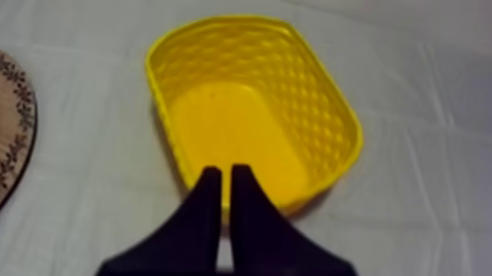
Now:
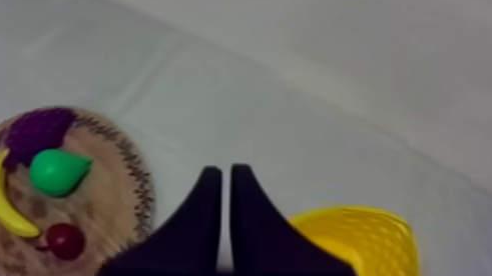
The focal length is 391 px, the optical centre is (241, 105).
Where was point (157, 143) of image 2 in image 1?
[30, 50]
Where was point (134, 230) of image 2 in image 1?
[19, 126]
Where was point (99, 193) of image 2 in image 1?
out of view
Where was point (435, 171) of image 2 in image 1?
[312, 13]
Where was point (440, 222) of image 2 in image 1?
[334, 52]
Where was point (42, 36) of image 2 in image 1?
out of view
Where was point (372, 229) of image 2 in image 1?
[258, 50]
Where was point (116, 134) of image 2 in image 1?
out of view
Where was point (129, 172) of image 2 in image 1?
[6, 78]
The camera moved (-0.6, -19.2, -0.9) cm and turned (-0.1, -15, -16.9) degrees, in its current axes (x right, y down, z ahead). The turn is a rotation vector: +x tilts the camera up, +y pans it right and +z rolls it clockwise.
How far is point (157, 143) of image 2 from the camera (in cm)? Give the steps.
Match in image 1: (30, 50)
Lens distortion: too large to triangulate
Estimated depth ~ 54.1 cm
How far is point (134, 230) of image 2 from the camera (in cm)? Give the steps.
Match in image 1: (19, 126)
Lens distortion: too large to triangulate
Estimated depth ~ 45.8 cm
